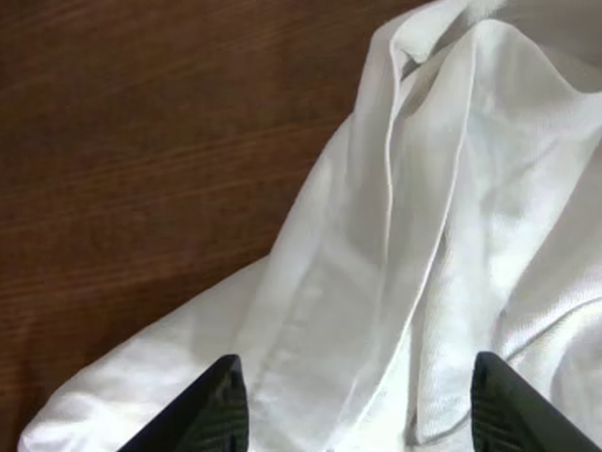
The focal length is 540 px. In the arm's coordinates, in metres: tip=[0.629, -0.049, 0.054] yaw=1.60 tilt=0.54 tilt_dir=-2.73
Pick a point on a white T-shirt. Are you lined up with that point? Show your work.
White T-shirt: at (564, 213)
Going straight down, the gripper lands at: (395, 332)
Gap right in the image ≈ 0.043 m
Gap up in the image ≈ 0.031 m
Image right, in the arm's axes = (cos(yaw), sin(yaw)) = (cos(1.60), sin(1.60)) = (-0.029, 1.000)
Image up, in the arm's axes = (-sin(yaw), cos(yaw)) = (-1.000, -0.029)
Move = gap right × image right + gap up × image up = 0.043 × (-0.029, 1.000) + 0.031 × (-1.000, -0.029) = (-0.032, 0.042) m
Target = tip + move = (0.629, -0.049) + (-0.032, 0.042) = (0.597, -0.007) m
Length of the move = √((-0.032)² + 0.042²) = 0.053 m
Lined up (within 0.02 m)? 0.053 ≥ 0.02, so no
